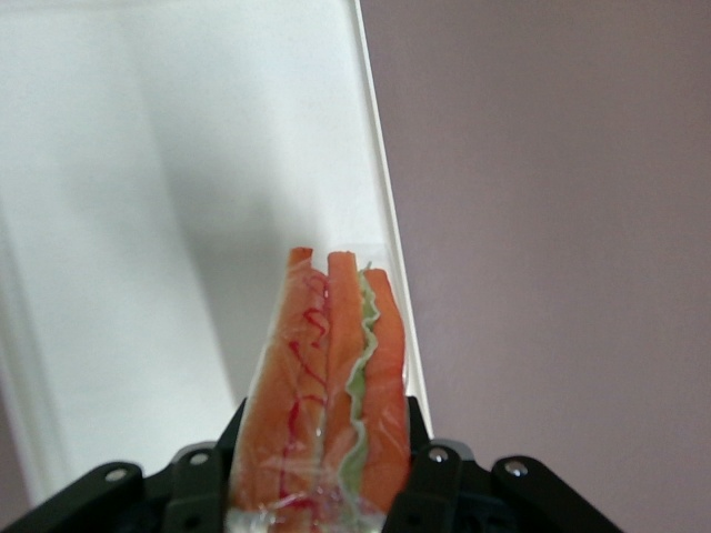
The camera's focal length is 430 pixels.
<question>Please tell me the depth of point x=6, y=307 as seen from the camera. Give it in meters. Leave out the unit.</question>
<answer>0.277</answer>
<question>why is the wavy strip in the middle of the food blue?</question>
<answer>the wavy strip isn't blue, it's pale green.</answer>
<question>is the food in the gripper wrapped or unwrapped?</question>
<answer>it's wrapped in clear plastic.</answer>
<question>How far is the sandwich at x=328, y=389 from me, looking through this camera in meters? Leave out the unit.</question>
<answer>0.127</answer>
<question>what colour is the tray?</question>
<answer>white</answer>
